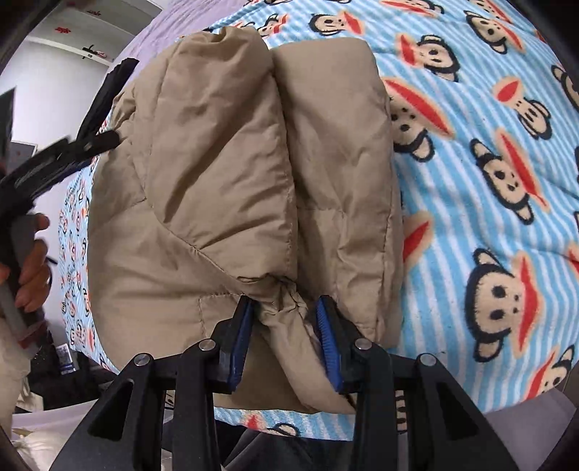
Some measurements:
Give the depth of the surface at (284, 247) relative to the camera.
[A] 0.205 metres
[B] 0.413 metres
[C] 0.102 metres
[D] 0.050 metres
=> C
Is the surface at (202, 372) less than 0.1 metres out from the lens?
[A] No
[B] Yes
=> B
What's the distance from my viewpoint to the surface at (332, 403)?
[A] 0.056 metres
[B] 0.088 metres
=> B
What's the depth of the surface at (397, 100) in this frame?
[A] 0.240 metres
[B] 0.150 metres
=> B
